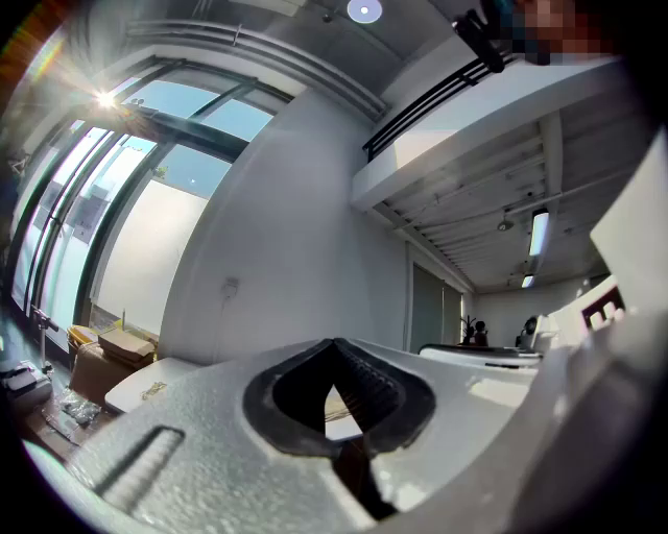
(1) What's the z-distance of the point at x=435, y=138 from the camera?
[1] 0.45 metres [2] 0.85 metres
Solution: 2
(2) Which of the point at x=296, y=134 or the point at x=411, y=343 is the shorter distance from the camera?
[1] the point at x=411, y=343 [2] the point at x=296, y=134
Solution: 2
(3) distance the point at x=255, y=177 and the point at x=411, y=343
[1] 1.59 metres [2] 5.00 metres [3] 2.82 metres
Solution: 3
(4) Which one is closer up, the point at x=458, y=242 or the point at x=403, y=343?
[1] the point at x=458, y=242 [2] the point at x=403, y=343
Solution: 2
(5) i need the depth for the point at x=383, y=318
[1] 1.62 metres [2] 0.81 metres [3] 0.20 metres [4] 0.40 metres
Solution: 1
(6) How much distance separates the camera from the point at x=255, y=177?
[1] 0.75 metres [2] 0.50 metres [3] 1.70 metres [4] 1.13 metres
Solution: 4
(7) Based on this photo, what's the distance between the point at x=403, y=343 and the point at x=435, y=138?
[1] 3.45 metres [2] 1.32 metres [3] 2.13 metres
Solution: 3
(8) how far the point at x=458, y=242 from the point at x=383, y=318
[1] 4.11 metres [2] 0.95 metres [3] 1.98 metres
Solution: 3
